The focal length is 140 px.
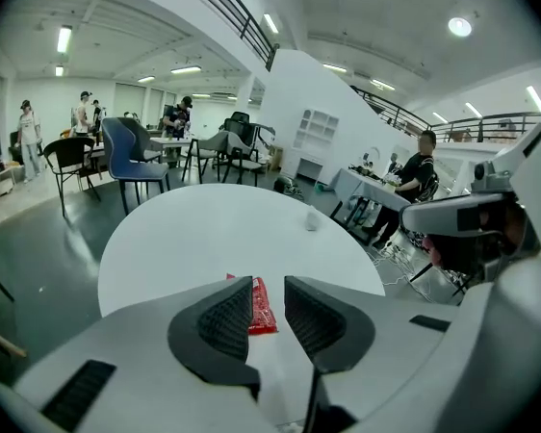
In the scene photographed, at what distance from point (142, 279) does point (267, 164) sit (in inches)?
139.05

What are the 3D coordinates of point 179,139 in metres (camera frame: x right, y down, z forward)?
(-1.705, -1.426, 2.232)

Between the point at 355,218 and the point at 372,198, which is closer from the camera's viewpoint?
the point at 372,198

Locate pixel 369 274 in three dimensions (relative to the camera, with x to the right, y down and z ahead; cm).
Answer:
(20.4, 12.4, 26.1)

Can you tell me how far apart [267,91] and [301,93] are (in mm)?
1065

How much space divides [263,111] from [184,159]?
2791 millimetres

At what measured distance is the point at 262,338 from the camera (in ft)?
0.438

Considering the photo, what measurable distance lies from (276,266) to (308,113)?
4.344m

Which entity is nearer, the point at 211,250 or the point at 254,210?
the point at 211,250

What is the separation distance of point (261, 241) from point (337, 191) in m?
1.795

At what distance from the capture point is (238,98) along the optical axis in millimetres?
3067

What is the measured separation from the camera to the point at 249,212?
346 millimetres

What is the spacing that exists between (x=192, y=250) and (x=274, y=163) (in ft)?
13.164

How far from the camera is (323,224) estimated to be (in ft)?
1.302

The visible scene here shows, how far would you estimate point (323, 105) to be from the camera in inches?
124.09

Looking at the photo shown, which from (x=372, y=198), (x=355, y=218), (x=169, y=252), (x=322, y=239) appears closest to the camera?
(x=169, y=252)

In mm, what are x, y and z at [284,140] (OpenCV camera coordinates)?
(404, -2196, 3832)

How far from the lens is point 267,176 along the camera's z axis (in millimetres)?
3307

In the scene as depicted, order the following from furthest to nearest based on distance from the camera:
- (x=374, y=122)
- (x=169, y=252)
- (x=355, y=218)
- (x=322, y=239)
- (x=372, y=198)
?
(x=374, y=122)
(x=355, y=218)
(x=372, y=198)
(x=322, y=239)
(x=169, y=252)

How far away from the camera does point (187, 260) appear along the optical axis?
0.187 metres

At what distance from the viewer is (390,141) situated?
311.4 centimetres

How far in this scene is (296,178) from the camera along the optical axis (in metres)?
3.972

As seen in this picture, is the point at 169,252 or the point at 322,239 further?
the point at 322,239
